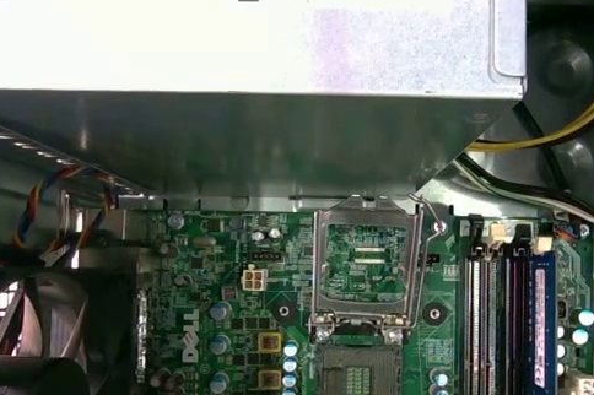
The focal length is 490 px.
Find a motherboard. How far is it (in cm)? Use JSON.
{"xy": [333, 324], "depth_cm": 23.9}
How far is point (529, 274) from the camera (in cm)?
23.3
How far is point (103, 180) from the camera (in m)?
0.193
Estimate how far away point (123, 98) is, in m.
0.108
